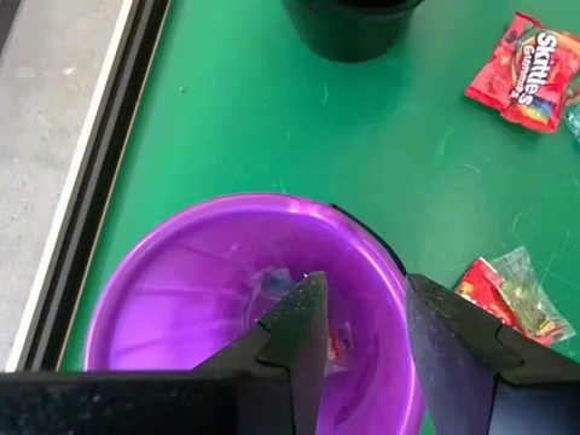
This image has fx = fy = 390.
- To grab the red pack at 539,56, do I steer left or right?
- Right
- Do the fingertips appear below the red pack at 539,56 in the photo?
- Yes
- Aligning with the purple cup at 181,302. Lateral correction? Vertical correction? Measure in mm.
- Left 107 mm / down 79 mm
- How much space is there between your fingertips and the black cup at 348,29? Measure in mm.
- About 234 mm
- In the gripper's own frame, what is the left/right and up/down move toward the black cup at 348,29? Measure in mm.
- Right 1 mm / up 90 mm
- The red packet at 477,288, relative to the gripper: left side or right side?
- Right
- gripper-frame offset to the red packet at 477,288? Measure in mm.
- Right 104 mm / down 99 mm / forward 176 mm
